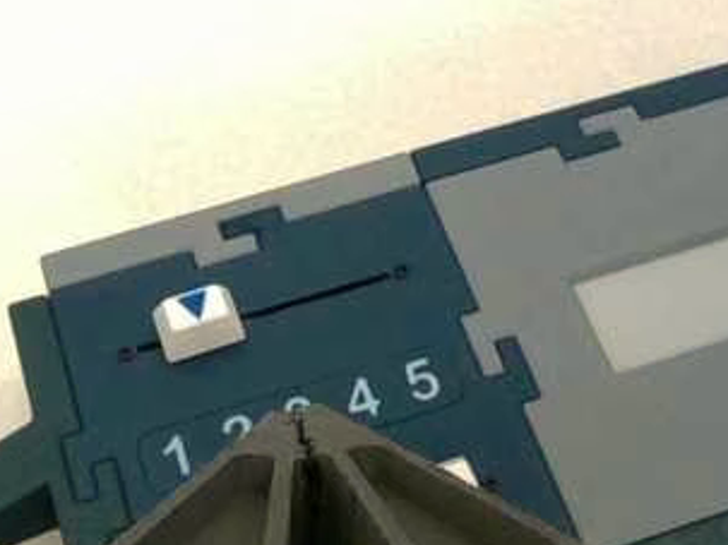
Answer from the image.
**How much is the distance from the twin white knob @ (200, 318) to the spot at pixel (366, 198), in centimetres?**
5.8

